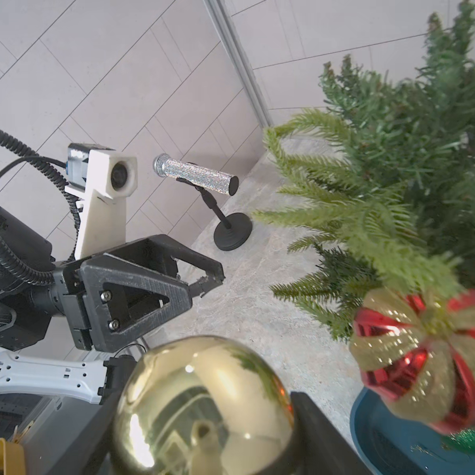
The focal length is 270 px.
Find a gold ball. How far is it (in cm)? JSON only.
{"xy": [206, 414], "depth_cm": 7.3}
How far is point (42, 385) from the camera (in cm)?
45.5
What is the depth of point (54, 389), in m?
0.47
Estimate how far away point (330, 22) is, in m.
0.53
